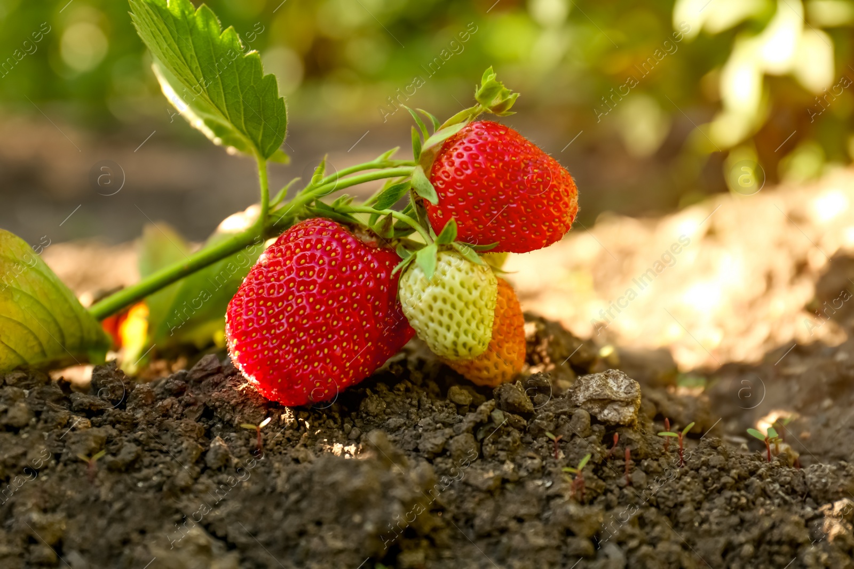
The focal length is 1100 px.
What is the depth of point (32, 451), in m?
0.21
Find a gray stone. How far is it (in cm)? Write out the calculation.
Location: (608, 397)
Opposite edges: (572, 385), (640, 407)
Span in the image = √((640 − 572)² + (407 − 385)²) = 71 px
Actual span ≈ 1.5 cm
Depth = focal length × actual span ÷ span in the image = 1100 × 1.5 ÷ 71 = 23.2 cm
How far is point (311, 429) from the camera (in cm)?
22.8
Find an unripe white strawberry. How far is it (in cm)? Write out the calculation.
Location: (451, 305)
Opposite edges: (437, 255), (474, 357)
Span in the image = √((474 − 437)² + (357 − 255)²) = 109 px
Actual span ≈ 2.2 cm
Depth = focal length × actual span ÷ span in the image = 1100 × 2.2 ÷ 109 = 22.2 cm
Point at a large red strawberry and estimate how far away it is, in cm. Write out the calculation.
Location: (316, 314)
Opposite edges: (253, 384), (378, 247)
Span in the image = √((378 − 253)² + (384 − 247)²) = 185 px
Actual span ≈ 3.8 cm
Depth = focal length × actual span ÷ span in the image = 1100 × 3.8 ÷ 185 = 22.6 cm
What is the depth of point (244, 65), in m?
0.23
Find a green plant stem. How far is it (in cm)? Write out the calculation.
Location: (237, 240)
Opposite edges: (92, 314), (401, 160)
Span in the image = √((401 − 92)² + (314 − 160)²) = 345 px
Actual span ≈ 8.1 cm
Depth = focal length × actual span ÷ span in the image = 1100 × 8.1 ÷ 345 = 25.8 cm
